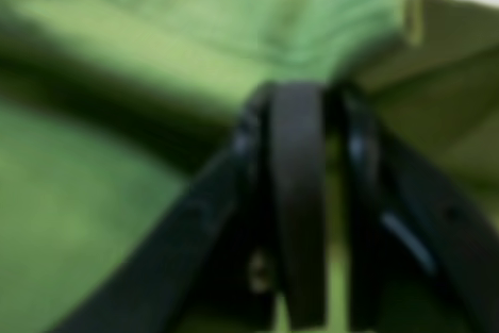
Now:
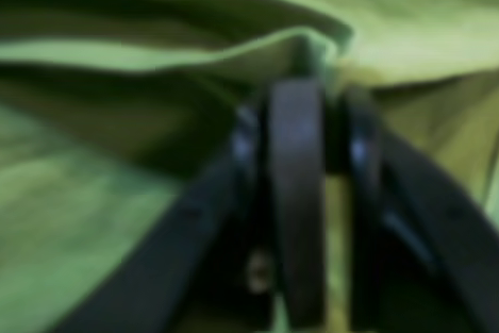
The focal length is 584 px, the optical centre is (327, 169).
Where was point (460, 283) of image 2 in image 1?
on the gripper
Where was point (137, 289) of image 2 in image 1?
on the gripper
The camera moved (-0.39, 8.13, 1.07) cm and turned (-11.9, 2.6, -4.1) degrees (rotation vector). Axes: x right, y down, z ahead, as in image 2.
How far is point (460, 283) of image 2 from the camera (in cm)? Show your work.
Match in image 1: it moves with the camera, so can't triangulate
Depth ≈ 6.9 cm
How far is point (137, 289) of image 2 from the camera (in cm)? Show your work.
Match in image 1: it moves with the camera, so can't triangulate
Depth ≈ 7.0 cm
